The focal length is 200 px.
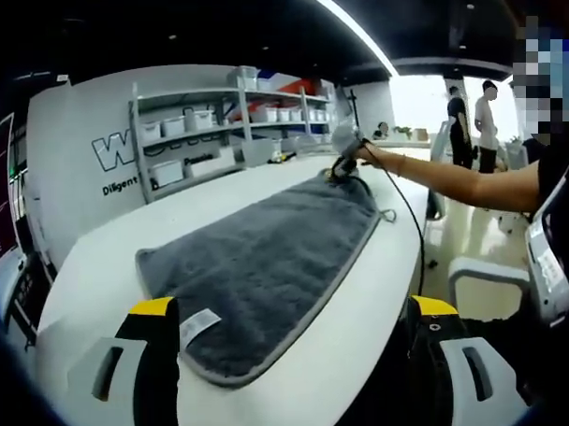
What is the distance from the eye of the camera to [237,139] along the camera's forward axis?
314.8 centimetres

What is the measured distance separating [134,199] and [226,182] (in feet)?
6.51

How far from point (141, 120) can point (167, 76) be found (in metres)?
0.81

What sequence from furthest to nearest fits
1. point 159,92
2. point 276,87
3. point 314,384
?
point 276,87
point 159,92
point 314,384

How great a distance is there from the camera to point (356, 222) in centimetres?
32.8

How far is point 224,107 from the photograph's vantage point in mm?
2878

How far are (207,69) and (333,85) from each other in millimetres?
3758

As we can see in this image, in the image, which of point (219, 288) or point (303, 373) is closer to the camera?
point (303, 373)

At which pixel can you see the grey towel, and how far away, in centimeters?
(269, 262), 26.9 centimeters

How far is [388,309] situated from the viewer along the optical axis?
15.5 cm

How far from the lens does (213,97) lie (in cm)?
249.4

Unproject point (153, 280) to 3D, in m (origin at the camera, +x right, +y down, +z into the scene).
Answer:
(-0.203, 0.104, 0.246)

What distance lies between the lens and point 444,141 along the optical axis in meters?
0.74

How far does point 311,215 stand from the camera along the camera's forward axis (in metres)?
0.40

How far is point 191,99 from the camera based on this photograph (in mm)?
2250

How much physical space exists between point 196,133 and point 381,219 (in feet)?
7.73

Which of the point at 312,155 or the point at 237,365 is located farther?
the point at 312,155

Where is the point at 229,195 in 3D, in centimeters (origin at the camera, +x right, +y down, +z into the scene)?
(-20.4, -6.4, 71.9)

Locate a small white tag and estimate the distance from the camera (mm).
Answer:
(199,326), 163 mm

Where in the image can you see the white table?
(175,210)
